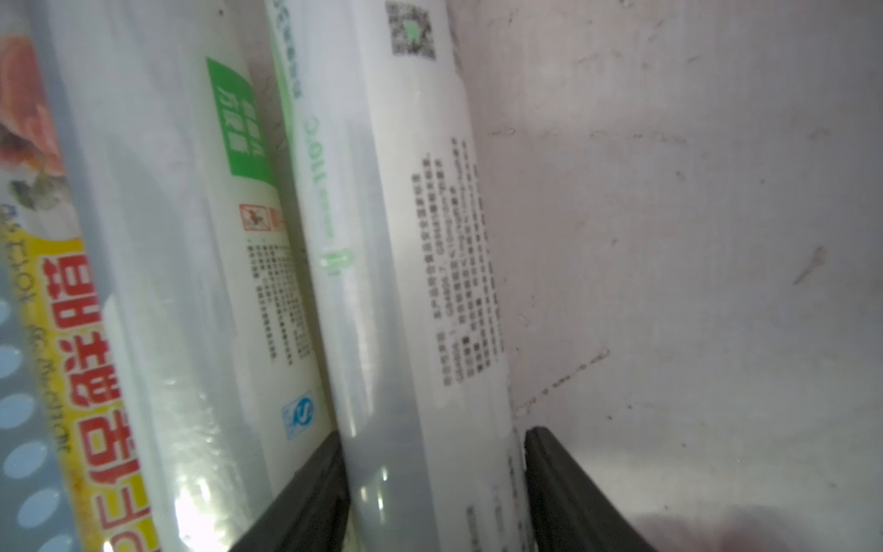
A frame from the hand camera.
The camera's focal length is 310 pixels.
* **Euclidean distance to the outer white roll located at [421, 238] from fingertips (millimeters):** 63
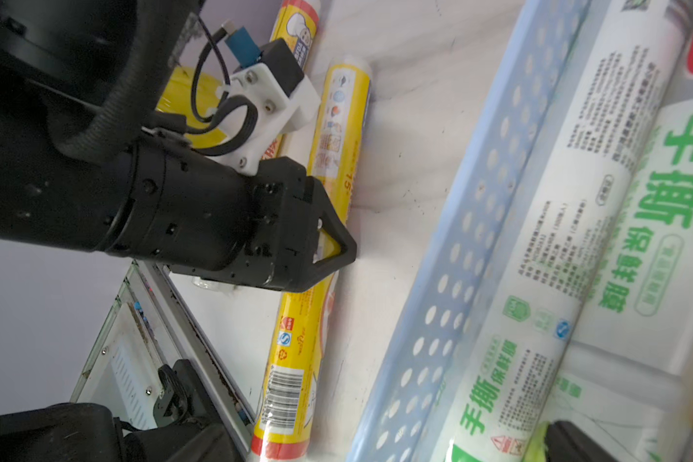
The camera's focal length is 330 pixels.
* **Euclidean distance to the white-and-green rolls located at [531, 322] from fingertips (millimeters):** 88
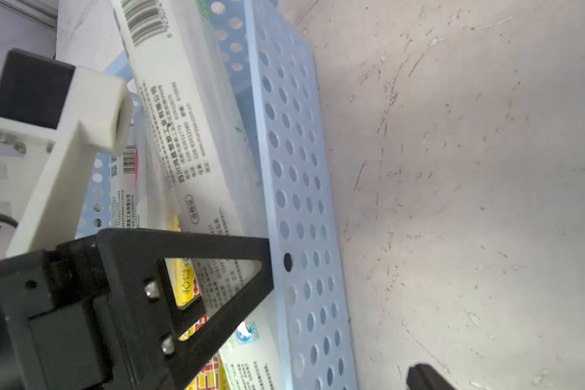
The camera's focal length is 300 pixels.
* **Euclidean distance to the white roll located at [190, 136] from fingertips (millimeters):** 112
